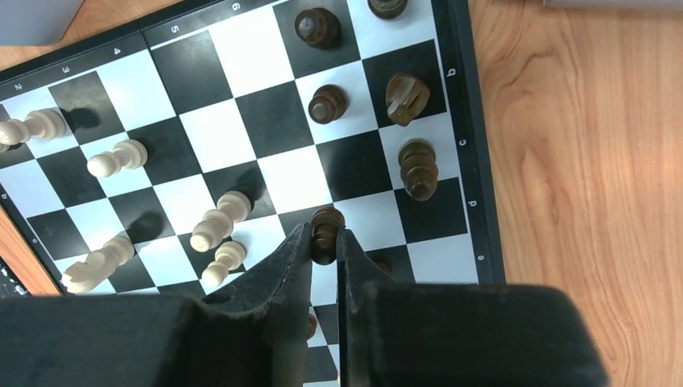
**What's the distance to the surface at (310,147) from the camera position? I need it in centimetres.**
The surface at (310,147) appears at a camera distance of 16.9 centimetres.

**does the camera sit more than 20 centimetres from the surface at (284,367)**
nope

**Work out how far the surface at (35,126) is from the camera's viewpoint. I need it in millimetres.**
The surface at (35,126) sits 173 millimetres from the camera.

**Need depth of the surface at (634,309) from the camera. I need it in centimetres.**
The estimated depth of the surface at (634,309) from the camera is 19.8 centimetres.

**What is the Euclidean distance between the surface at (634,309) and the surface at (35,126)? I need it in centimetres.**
The direct distance between the surface at (634,309) and the surface at (35,126) works out to 34.0 centimetres.

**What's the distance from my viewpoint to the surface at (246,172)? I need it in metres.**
Looking through the camera, the surface at (246,172) is about 0.180 metres away.

